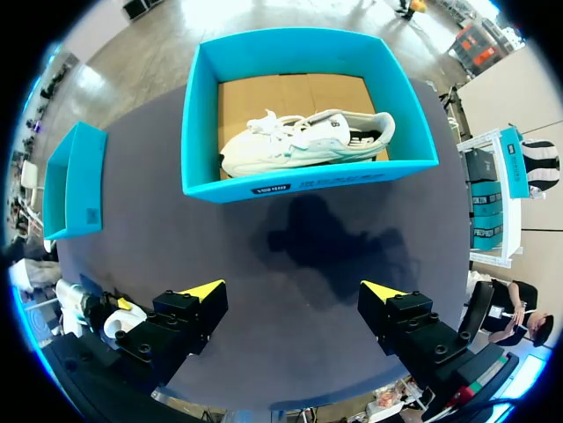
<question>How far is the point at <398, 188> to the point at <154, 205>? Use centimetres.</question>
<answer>About 54.2 centimetres apart.</answer>
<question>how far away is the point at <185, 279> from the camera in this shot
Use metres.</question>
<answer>Its depth is about 0.328 metres.</answer>
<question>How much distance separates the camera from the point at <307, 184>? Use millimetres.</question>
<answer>I'd say 284 millimetres.</answer>
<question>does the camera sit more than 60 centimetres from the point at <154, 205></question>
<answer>no</answer>
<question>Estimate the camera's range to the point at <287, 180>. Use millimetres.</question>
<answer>About 226 millimetres.</answer>
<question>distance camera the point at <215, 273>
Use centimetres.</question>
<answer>Estimated at 33.4 centimetres.</answer>
